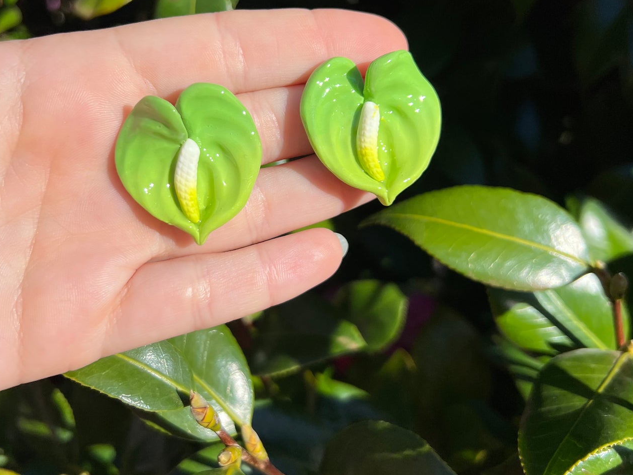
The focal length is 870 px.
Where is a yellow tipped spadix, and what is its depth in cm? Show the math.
Pixel: (188, 180)
Opposite edges: (187, 139), (191, 222)
Span in the image = √((191 − 187)² + (222 − 139)²) = 83 px
Real span ≈ 1.9 cm
Depth = focal length × real span ÷ span in the image = 870 × 1.9 ÷ 83 = 19.9 cm
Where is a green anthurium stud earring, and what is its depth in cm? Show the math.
Pixel: (189, 158)
Opposite edges: (180, 96), (205, 239)
Span in the image = √((205 − 180)² + (239 − 96)²) = 145 px
Real span ≈ 3.5 cm
Depth = focal length × real span ÷ span in the image = 870 × 3.5 ÷ 145 = 21.0 cm
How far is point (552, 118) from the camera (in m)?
0.266
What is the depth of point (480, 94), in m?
0.245
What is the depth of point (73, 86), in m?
0.212
